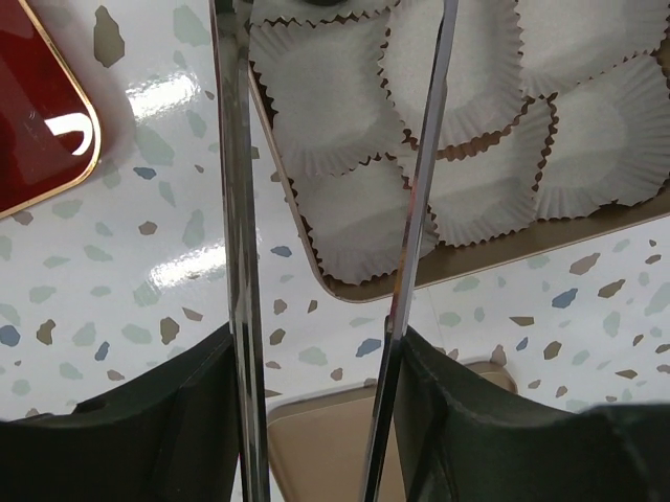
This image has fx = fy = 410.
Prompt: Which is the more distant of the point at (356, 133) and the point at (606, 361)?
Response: The point at (606, 361) is further.

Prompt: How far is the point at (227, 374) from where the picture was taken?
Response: It's roughly 11cm from the lens.

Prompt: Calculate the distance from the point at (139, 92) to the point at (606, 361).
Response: Around 35cm.

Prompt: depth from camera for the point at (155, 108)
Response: Maybe 20cm.

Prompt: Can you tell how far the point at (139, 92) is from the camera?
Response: Roughly 20cm from the viewpoint.

